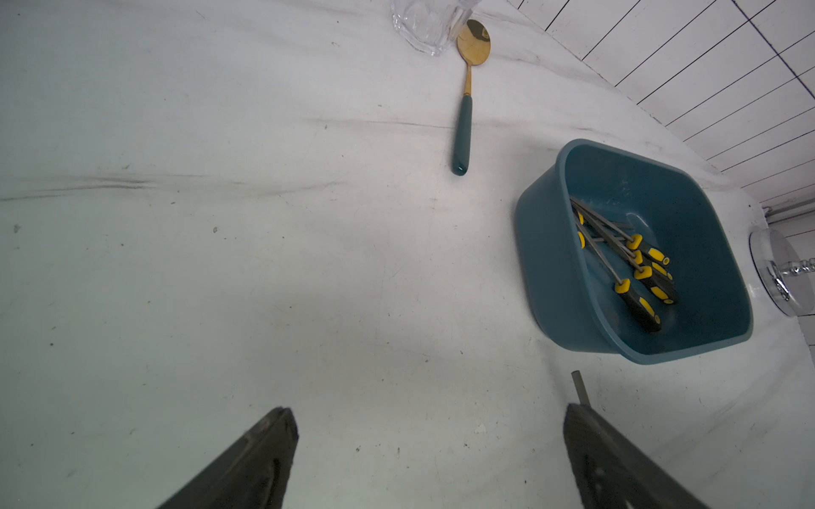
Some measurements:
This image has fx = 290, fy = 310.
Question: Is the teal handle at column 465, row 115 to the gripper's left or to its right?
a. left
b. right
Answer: b

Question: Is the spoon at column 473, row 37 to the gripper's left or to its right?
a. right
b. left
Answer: a

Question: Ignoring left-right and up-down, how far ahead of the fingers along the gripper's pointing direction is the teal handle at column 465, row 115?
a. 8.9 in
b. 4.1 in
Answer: a

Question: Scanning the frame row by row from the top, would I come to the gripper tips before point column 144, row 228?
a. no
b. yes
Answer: a

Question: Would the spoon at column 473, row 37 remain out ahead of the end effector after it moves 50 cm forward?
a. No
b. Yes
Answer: a

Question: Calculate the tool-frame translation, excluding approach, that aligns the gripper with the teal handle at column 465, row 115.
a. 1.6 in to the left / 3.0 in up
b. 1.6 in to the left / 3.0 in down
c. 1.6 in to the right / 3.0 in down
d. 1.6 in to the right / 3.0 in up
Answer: d

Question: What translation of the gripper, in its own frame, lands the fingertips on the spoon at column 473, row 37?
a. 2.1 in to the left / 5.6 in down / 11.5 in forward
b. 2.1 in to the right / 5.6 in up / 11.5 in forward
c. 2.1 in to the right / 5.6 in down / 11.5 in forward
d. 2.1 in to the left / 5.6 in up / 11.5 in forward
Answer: b

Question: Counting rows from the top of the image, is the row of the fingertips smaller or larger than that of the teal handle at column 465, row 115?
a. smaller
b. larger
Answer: b

